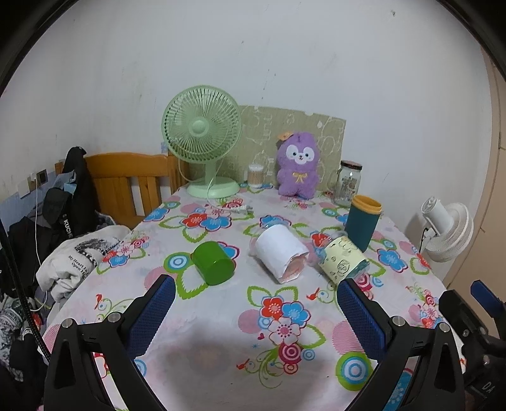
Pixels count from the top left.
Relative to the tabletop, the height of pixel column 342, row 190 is 5.4 centimetres.
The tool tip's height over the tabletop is 12.9 centimetres.
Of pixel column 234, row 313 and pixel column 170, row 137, pixel column 170, row 137 is higher.
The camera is 22.2 centimetres above the tabletop.
